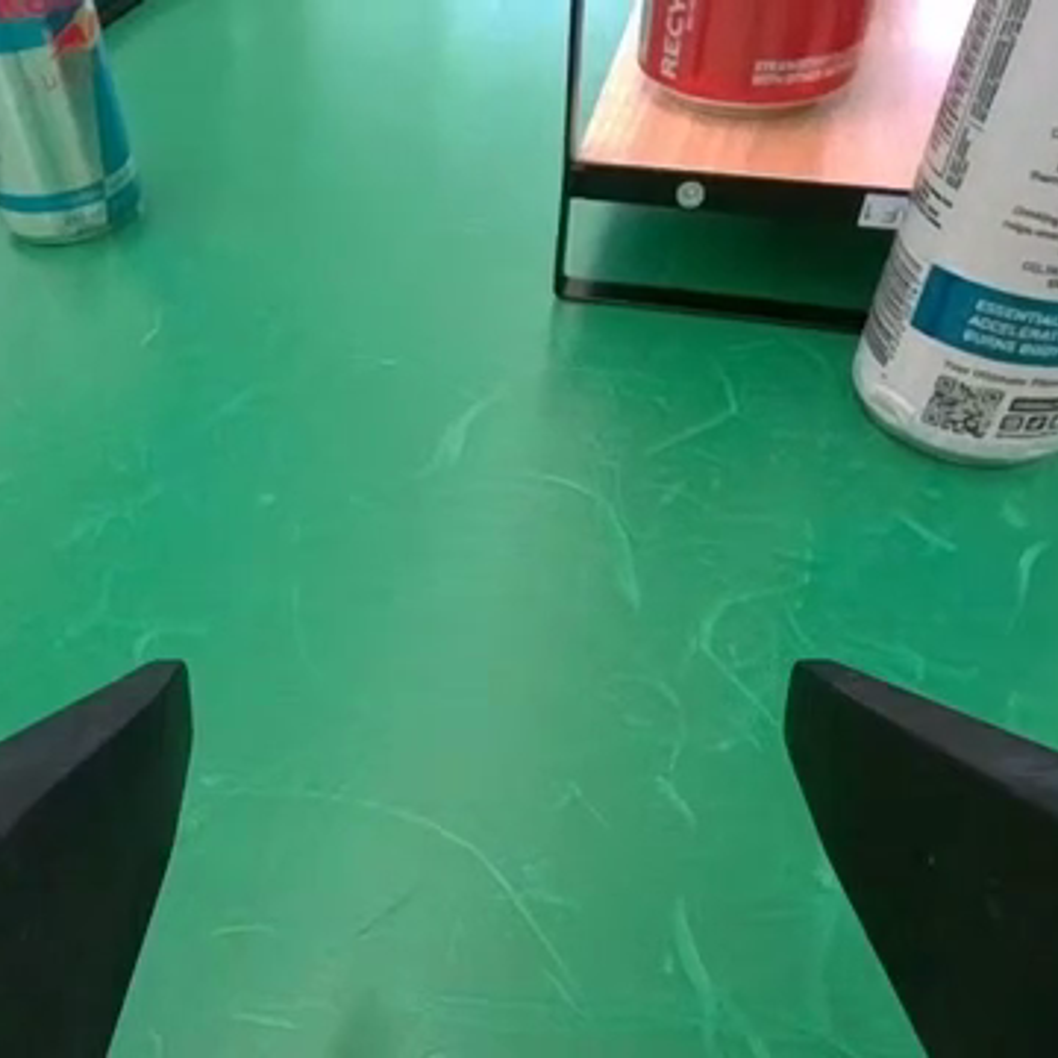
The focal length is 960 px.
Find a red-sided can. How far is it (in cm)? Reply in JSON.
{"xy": [736, 54], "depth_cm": 27.6}
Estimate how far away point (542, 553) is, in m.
0.238
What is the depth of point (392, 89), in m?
0.437
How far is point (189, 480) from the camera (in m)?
0.260
